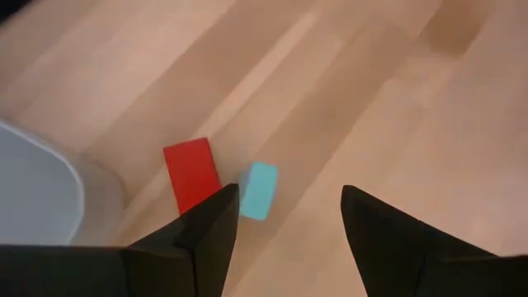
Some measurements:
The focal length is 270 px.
Quick one: lateral offset from the jaws to the red block near column 191, row 174?
A: right 6.2 cm
B: left 6.2 cm
Answer:
B: left 6.2 cm
Distance between end-effector fingertips and the bin near column 37, row 198?
A: 9.7 cm
B: 17.3 cm
C: 55.1 cm
D: 30.9 cm
Answer:
B: 17.3 cm
Tell me the distance from the viewpoint to the red block near column 191, row 174.
A: 18.3 cm
B: 30.3 cm
C: 11.0 cm
Answer:
A: 18.3 cm
